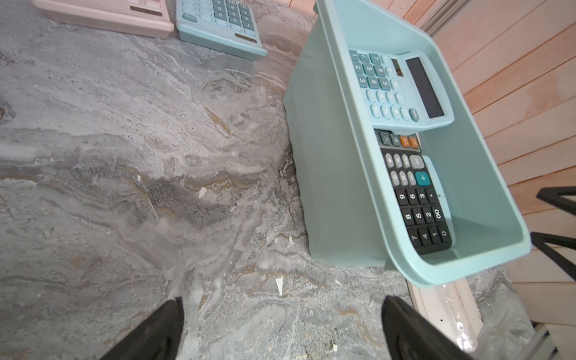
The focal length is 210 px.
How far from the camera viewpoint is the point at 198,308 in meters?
0.19

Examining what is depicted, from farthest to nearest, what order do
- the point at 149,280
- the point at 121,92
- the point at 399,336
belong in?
1. the point at 121,92
2. the point at 149,280
3. the point at 399,336

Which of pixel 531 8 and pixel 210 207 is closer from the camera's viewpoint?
pixel 210 207

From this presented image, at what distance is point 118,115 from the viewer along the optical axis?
0.726 feet

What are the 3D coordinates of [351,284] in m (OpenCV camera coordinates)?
(0.082, 0.128, 0.274)

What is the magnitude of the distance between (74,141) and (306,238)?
0.26 meters

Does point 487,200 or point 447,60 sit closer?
point 487,200

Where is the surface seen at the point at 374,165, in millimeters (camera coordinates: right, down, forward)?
(62, -10, 154)

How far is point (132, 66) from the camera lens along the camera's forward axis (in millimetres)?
248

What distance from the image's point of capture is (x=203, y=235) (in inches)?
8.53

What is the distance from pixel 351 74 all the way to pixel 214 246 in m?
0.20

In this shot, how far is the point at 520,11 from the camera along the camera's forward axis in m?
0.48

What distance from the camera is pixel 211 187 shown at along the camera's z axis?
0.781 ft

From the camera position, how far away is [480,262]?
0.548 feet

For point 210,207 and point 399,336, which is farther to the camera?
point 210,207

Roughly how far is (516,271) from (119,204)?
0.76 meters

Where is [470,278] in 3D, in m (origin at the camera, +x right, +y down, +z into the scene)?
(0.338, 0.171, 0.394)

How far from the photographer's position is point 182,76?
0.27 meters

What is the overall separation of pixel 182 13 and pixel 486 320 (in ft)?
2.16

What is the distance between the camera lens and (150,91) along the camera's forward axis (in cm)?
24.7

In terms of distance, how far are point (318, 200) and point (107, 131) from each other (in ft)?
0.75

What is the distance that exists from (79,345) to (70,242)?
0.07 metres

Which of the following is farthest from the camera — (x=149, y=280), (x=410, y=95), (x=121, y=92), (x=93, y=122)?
(x=410, y=95)
